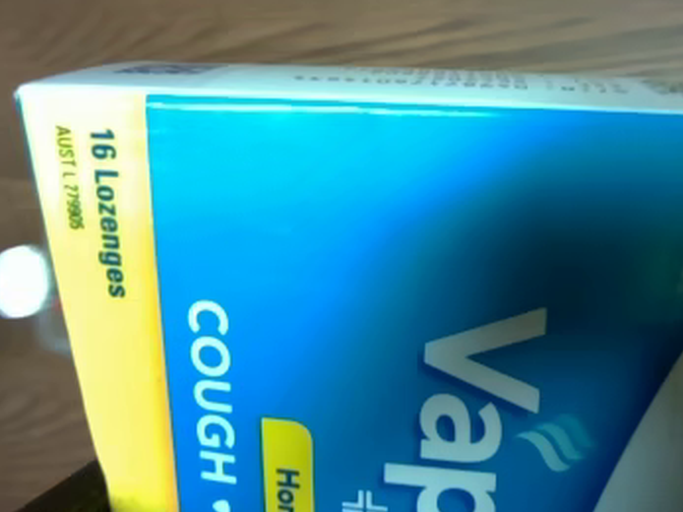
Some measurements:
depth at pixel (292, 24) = 43.6 cm
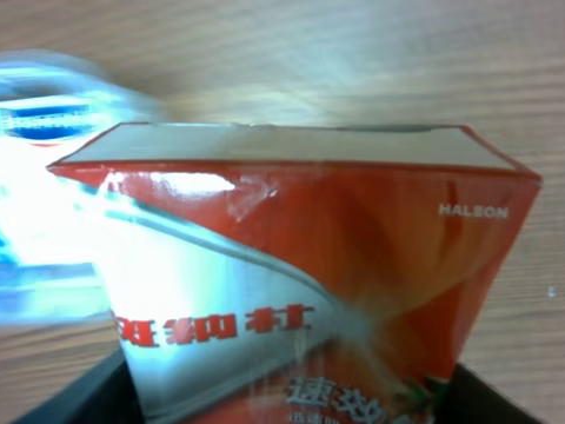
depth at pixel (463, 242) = 6.3 cm
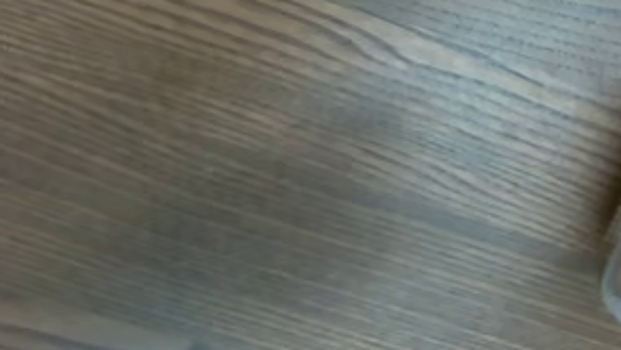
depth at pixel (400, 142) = 30.9 cm
